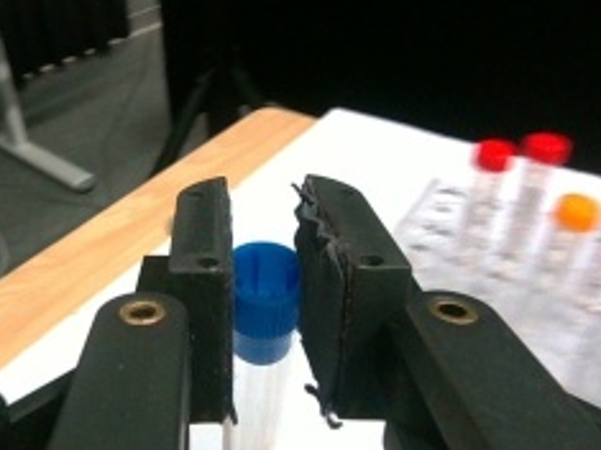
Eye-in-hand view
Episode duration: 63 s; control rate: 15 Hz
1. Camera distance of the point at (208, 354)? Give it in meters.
0.08 metres
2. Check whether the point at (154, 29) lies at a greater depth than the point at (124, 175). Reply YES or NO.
YES
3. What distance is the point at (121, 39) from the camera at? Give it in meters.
2.53 metres
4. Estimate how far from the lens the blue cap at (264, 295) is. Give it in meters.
0.09 metres
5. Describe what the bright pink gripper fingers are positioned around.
The gripper fingers are black, not bright pink, and they are positioned around a blue cap.
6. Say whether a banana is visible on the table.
No, there is no banana visible on the table.
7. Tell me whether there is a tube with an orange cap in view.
Yes, there is.
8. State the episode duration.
The episode duration is 63 s.
